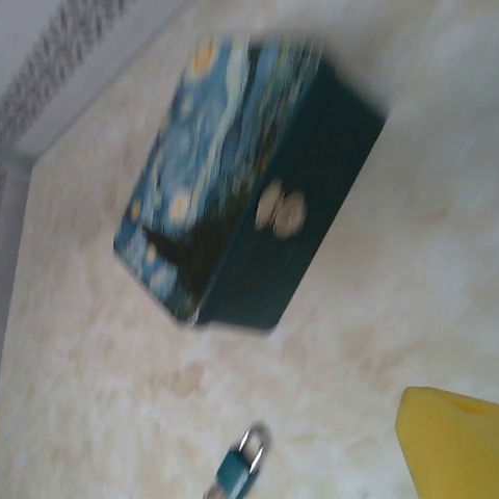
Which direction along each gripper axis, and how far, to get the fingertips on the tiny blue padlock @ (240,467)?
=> 3.1 cm right, 17.3 cm down, 11.3 cm forward
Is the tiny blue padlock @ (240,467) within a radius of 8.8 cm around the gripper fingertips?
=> no
